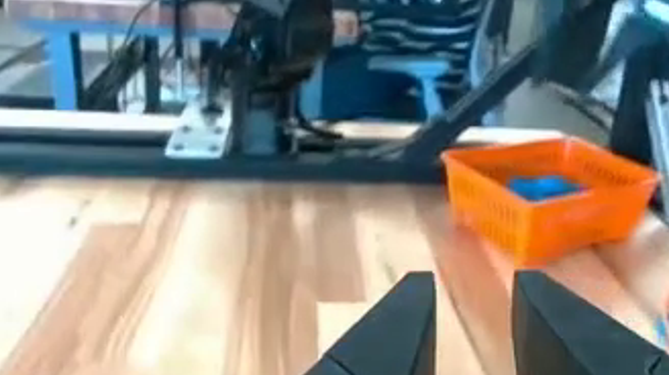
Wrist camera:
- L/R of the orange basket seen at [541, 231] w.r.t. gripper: right
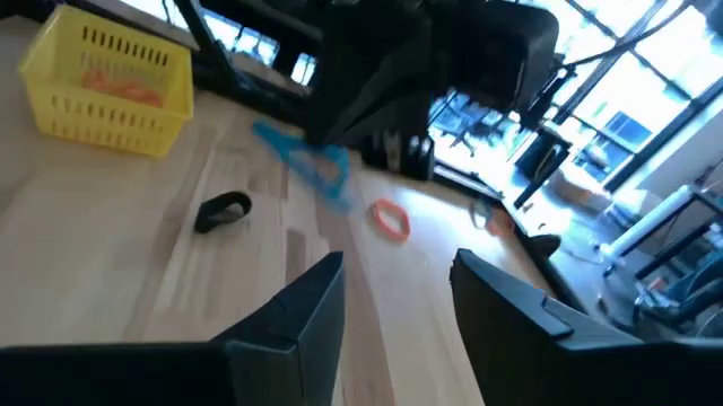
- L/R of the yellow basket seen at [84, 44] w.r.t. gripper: left
